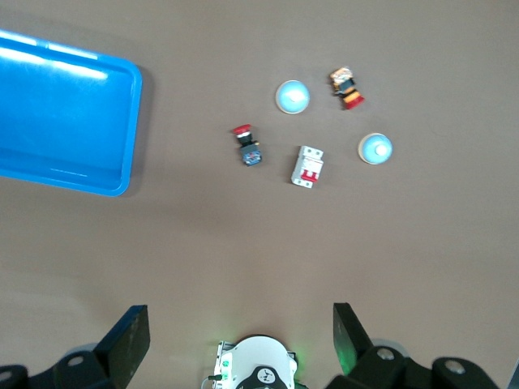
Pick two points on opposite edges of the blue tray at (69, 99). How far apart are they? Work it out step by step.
Physical span: about 26.2 cm
Edge pixels: (50, 184), (75, 48)
Span in the image = sqrt((75 - 50)^2 + (184 - 48)^2) = 138 px
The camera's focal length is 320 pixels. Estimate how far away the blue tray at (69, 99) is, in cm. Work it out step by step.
Distance = focal length * physical span / span in the image = 320 * 26.2 / 138 = 60.8 cm
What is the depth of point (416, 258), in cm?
72.6
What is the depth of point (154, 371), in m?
0.770
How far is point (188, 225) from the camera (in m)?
0.682
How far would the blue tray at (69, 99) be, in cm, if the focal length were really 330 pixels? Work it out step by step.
Distance = focal length * physical span / span in the image = 330 * 26.2 / 138 = 62.7 cm
